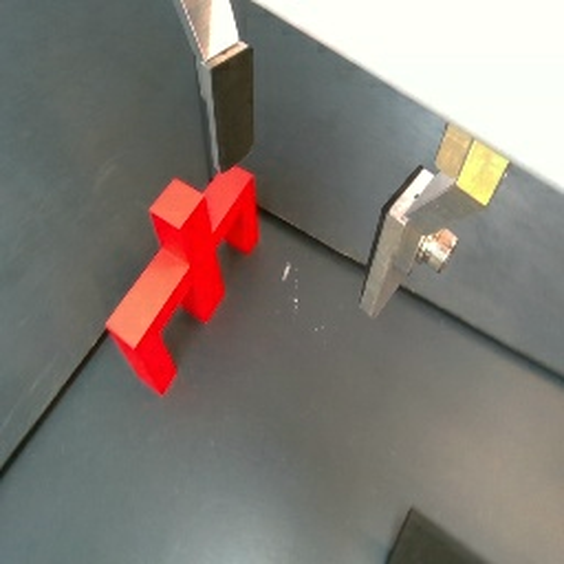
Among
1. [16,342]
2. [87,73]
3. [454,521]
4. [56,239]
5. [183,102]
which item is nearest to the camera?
[454,521]

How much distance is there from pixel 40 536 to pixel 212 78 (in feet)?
0.909

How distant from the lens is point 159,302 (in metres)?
0.258

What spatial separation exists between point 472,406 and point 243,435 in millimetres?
191

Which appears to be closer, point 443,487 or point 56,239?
point 443,487

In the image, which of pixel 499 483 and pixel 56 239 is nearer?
pixel 499 483

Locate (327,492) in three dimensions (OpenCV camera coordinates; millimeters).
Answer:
(39, 118, 259)

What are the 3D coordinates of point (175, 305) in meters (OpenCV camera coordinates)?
(-0.079, 0.012, 0.271)

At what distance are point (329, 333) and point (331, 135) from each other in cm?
14.9

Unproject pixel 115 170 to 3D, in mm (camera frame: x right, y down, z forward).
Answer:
(-155, -83, 333)

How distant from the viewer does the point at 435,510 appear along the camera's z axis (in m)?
0.252

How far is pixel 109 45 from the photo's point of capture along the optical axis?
13.23 inches

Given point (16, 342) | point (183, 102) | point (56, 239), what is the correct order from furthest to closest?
point (183, 102) → point (56, 239) → point (16, 342)

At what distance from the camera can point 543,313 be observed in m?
0.288

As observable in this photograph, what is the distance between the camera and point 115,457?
275mm

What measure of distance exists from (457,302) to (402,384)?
0.259ft

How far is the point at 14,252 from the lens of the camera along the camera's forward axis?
277mm

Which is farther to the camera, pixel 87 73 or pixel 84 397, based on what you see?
pixel 87 73

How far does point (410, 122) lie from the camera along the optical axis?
31.7cm

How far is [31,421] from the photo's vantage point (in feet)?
0.911

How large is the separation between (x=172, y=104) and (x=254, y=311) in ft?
0.642

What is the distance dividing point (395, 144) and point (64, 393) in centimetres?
34.3

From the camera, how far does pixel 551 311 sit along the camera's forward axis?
28.5 cm
